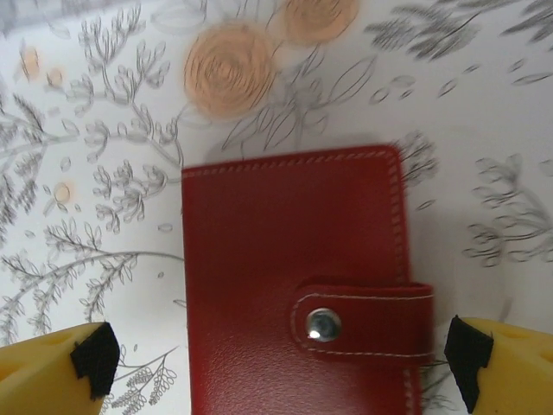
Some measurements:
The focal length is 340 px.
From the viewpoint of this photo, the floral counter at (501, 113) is 10 cm away.
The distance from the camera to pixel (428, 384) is 11 cm.
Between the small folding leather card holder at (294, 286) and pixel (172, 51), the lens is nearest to the small folding leather card holder at (294, 286).
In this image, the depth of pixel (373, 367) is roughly 10 cm.
